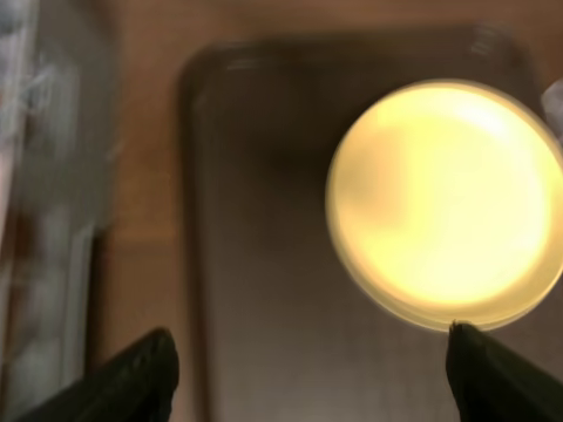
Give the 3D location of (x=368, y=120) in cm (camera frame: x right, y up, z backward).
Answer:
(6.9, 7.2, -29.6)

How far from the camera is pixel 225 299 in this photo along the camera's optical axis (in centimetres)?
28.2

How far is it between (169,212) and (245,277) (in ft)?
0.257

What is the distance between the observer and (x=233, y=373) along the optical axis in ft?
0.889

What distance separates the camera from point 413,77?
0.319 metres

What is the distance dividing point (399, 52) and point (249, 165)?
0.164 metres

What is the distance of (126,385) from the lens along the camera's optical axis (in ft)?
0.272

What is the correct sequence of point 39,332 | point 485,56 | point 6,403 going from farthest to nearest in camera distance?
point 485,56
point 39,332
point 6,403

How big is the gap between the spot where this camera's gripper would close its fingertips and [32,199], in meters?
0.196

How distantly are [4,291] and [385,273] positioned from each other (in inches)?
9.16

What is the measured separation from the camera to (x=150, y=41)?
1.102 ft

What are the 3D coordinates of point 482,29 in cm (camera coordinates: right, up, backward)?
(17.6, 15.9, -32.0)

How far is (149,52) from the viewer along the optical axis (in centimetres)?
33.3

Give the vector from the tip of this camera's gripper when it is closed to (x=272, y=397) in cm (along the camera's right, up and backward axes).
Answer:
(-1.1, -9.7, -17.2)

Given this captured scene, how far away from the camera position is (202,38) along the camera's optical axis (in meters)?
0.335

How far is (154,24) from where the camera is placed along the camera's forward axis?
340 millimetres

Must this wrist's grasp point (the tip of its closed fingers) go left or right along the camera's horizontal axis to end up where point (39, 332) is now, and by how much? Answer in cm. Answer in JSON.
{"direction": "left", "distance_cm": 14.2}

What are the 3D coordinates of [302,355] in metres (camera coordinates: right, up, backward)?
(0.015, -0.104, -0.272)

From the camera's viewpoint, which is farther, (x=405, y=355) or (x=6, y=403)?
(x=405, y=355)

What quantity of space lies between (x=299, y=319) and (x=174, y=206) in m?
0.129

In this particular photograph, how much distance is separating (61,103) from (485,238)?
314 mm

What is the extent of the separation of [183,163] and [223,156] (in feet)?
0.105

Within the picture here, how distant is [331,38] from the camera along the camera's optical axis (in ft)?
1.058

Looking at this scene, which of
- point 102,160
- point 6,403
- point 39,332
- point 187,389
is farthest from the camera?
point 102,160

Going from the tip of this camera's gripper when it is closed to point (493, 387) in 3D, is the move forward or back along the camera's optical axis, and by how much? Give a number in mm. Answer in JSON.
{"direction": "back", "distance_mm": 26}

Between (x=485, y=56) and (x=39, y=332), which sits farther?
(x=485, y=56)
